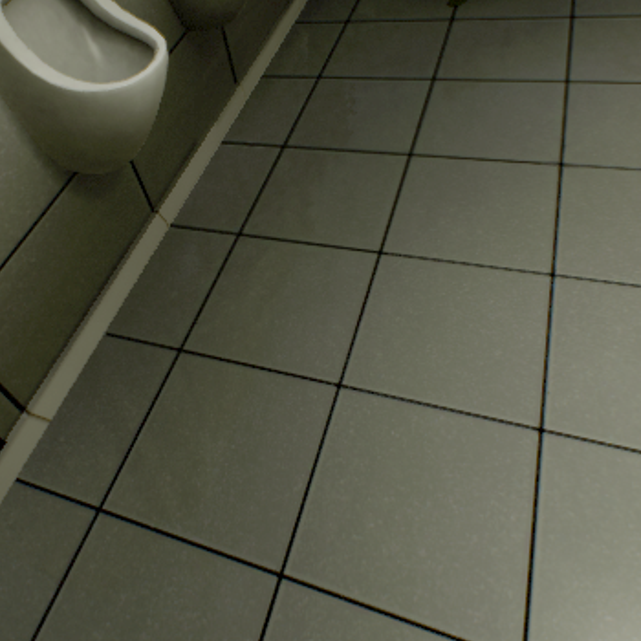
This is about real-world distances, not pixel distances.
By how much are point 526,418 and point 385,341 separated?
1.33 ft

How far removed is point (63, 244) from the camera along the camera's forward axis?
1599 millimetres

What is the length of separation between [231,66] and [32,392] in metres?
1.58

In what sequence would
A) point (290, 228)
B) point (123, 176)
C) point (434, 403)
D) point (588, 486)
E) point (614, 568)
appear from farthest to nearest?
point (290, 228) → point (123, 176) → point (434, 403) → point (588, 486) → point (614, 568)

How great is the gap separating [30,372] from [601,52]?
2.44m

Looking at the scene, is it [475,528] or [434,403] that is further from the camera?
[434,403]

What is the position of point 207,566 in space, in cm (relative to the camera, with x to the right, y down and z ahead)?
(-27, 57, 140)

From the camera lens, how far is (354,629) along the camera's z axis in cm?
131

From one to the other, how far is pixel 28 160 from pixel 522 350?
1399mm

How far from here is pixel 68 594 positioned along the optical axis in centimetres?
139

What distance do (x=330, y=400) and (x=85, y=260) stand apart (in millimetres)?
843

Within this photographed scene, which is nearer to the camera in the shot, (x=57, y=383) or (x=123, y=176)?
(x=57, y=383)

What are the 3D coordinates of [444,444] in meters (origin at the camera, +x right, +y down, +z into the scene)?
(0.29, 0.30, 1.52)

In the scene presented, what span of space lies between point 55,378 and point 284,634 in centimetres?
92

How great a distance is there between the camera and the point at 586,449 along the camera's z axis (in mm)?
1487

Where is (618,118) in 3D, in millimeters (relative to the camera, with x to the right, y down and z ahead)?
(1041, -729, 2171)

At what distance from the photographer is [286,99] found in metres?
2.51

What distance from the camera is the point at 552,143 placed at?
213 cm

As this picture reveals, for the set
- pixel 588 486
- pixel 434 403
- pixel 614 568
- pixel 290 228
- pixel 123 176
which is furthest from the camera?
pixel 290 228

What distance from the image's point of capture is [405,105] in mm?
2376

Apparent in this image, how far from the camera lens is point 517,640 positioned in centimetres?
128

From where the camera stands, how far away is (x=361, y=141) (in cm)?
227

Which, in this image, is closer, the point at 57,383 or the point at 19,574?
the point at 19,574
